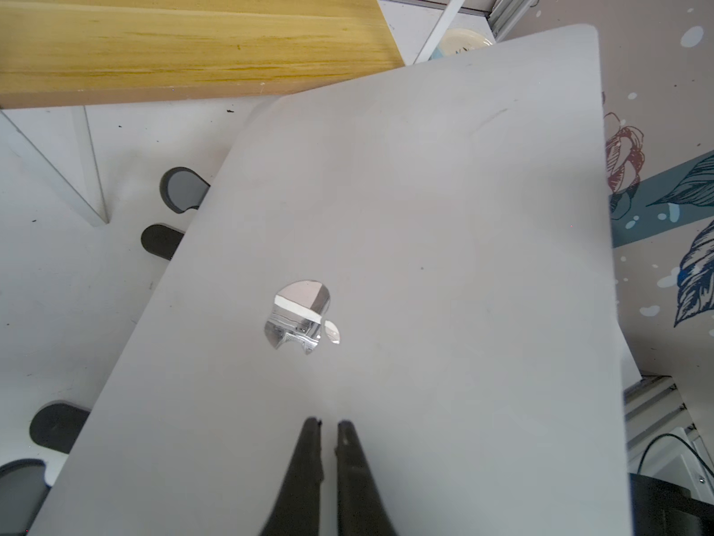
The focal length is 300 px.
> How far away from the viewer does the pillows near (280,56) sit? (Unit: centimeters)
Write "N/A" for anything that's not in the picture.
N/A
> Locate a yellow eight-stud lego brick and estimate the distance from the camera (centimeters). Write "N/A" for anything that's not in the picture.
N/A
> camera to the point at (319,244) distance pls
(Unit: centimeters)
13.6
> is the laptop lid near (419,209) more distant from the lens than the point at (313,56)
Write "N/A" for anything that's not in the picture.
no
